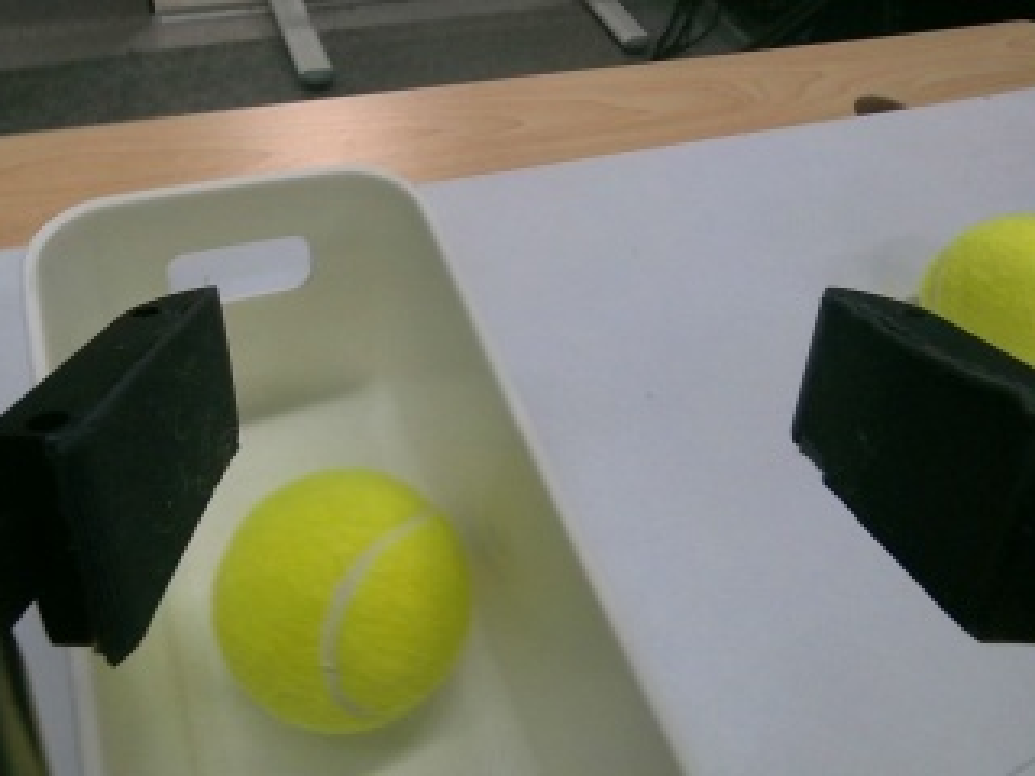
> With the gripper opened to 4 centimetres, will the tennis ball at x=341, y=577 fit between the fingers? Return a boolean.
False
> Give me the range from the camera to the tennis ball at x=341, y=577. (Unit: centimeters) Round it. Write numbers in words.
Sixteen centimetres
